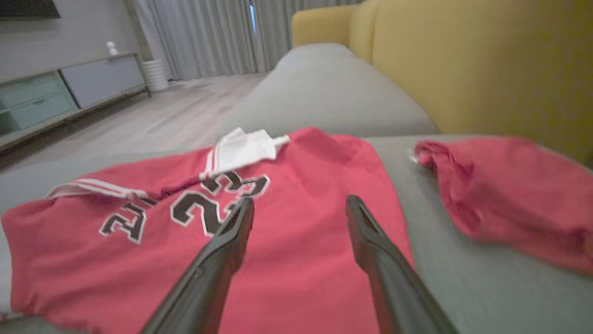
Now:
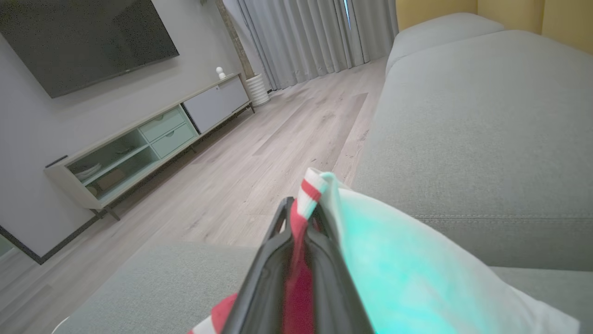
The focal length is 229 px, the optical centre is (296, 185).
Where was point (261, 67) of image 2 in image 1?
[163, 54]
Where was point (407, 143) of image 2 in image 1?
[259, 102]
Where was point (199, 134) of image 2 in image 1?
[78, 108]
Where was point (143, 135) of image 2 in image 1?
[2, 98]
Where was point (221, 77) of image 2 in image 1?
[112, 52]
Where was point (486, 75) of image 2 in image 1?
[320, 75]
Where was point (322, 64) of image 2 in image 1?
[228, 64]
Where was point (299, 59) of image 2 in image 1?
[205, 54]
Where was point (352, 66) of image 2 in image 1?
[255, 71]
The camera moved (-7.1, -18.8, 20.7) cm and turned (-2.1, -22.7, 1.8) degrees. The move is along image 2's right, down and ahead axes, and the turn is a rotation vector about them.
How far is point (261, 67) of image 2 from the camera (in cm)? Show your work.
Same point in image 1: (163, 54)
Lens distortion: small
Corrected for the turn = (163, 54) rotated by (2.1, 22.7, -1.8) degrees = (261, 63)
Disparity in y = 63 − 67 = -4 px, too small to triangulate
Depth ≈ 341.5 cm
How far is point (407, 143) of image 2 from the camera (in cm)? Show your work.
Same point in image 1: (259, 102)
Lens distortion: small
Corrected for the turn = (259, 102) rotated by (2.1, 22.7, -1.8) degrees = (348, 91)
Disparity in x = 348 − 407 = -59 px
Pixels from centre = 348 − 296 = 52 px
Depth = (focal length × move right − pixels from centre × move ahead) / disparity = (229 × (-7.1) − 52 × 20.7) / (-59) = (-1625.9 − 1076.4) / (-59) = -2702.3 / (-59) = 45.8 cm
